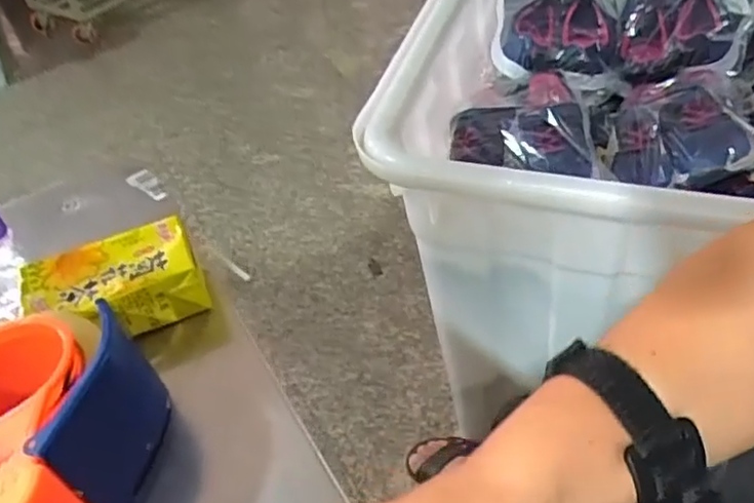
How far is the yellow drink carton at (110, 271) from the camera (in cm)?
45.0
